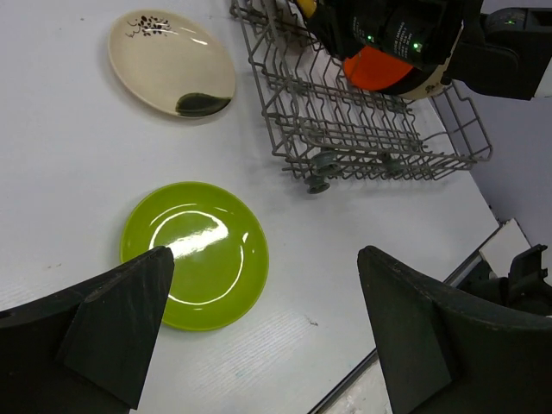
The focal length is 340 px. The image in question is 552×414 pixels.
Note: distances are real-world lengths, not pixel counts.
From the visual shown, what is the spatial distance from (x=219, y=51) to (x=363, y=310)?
0.392 m

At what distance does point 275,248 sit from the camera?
0.397m

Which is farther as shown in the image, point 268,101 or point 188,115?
point 268,101

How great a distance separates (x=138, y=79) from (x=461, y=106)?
2.174 ft

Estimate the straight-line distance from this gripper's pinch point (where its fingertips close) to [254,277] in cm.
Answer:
21.8

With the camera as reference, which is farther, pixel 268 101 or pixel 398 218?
pixel 398 218

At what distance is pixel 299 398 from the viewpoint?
352 mm

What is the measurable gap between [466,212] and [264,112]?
451 mm

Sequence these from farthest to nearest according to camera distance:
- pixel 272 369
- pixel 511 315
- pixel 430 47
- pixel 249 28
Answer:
pixel 249 28, pixel 272 369, pixel 430 47, pixel 511 315

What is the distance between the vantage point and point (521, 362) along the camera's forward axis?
0.052 meters

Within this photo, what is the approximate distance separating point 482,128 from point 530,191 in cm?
16.9

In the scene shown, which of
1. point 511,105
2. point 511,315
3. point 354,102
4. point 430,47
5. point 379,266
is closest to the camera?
point 511,315

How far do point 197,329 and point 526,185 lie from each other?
726 mm

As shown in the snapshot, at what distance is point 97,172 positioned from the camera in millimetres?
321

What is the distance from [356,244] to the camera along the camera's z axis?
1.534ft

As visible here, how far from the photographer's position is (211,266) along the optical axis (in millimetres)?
345

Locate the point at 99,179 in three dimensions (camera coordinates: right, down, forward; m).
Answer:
(-0.171, -0.031, 0.320)

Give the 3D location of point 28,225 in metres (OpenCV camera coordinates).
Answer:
(-0.208, 0.011, 0.279)

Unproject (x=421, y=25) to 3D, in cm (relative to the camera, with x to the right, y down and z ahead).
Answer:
(13.2, -17.2, 30.8)

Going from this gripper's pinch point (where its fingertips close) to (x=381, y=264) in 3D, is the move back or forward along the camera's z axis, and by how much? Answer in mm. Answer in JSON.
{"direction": "back", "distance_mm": 30}

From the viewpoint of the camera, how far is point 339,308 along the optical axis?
1.365ft

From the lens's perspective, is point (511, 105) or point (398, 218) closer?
point (398, 218)

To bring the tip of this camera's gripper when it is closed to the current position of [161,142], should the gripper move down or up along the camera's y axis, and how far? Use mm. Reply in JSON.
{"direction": "up", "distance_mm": 92}

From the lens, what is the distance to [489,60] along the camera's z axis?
289 millimetres

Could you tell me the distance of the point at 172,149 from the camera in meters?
0.371

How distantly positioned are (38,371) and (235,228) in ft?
0.998

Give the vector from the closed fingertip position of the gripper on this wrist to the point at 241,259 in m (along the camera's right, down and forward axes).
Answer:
(-0.033, 0.035, 0.215)
